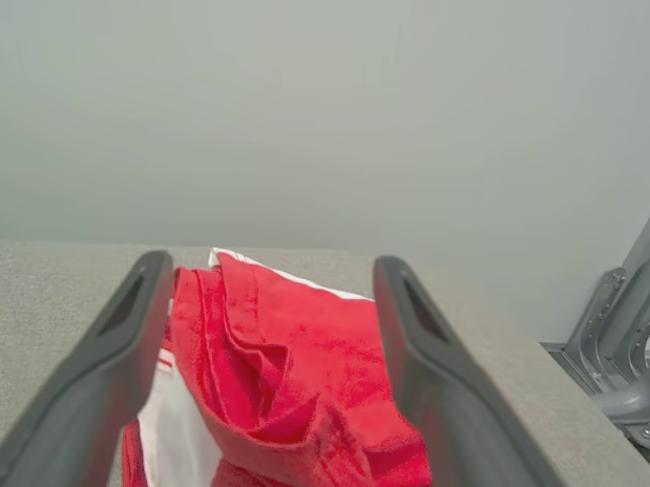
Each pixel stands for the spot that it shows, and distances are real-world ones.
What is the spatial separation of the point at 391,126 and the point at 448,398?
2.053ft

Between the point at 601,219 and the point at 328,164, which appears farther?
the point at 601,219

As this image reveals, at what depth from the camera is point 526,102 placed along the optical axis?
0.692 m

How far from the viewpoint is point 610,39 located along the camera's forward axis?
66.7 cm

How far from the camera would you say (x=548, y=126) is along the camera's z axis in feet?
2.347

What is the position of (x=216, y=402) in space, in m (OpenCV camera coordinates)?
(-0.035, 0.051, 0.163)

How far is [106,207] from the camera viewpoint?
64.7 centimetres

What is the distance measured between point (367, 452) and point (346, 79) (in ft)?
1.781

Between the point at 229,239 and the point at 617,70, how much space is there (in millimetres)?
559

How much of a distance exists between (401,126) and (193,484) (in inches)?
22.30

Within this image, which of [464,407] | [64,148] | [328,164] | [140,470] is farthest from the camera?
[328,164]

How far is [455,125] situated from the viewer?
27.18 inches

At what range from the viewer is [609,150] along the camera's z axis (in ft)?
2.469

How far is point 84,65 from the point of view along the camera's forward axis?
0.555 metres

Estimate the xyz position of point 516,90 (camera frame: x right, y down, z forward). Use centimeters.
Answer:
(24.4, -19.9, 68.0)

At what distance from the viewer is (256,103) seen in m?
0.622

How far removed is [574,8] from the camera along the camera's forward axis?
63.9 centimetres

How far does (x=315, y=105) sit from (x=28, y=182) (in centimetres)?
37.3

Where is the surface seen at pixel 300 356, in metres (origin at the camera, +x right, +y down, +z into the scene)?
(-0.008, 0.037, 0.168)

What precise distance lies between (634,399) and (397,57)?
62.4 cm

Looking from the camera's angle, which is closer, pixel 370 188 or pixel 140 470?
pixel 140 470

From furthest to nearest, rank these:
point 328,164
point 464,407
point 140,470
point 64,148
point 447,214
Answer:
point 447,214 > point 328,164 > point 64,148 > point 140,470 > point 464,407

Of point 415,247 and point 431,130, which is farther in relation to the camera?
point 415,247
